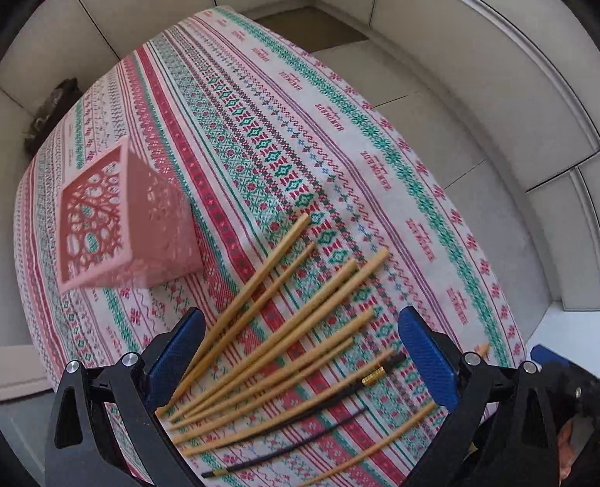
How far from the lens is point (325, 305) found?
157 mm

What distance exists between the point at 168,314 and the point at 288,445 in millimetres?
143

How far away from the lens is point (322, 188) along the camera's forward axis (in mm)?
171

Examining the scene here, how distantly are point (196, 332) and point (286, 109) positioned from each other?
0.609 feet

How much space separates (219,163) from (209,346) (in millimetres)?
143

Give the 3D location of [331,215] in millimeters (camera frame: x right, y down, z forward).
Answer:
(22, -20, 169)

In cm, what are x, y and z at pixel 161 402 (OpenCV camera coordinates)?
(-5.1, 5.8, 6.1)

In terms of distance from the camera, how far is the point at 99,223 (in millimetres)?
98

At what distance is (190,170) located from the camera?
7.07 inches

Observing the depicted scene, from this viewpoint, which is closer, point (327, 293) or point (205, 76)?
point (327, 293)

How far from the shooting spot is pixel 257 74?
0.20m

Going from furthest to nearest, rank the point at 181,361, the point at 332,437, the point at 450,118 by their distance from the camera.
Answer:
the point at 450,118
the point at 332,437
the point at 181,361

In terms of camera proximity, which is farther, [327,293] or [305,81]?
[305,81]

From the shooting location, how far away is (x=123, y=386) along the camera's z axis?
4.9 cm

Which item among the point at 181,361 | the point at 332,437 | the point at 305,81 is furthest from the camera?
the point at 305,81

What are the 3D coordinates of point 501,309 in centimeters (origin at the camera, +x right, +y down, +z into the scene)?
(18.2, 6.0, 15.1)

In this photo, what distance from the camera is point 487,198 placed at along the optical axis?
0.50 metres

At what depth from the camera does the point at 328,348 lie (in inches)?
5.98

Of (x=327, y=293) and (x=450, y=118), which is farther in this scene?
(x=450, y=118)

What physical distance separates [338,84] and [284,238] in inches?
6.30

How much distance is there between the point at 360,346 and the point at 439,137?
631 millimetres

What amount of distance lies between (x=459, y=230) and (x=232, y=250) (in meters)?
0.18

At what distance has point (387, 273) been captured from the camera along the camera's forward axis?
0.16m
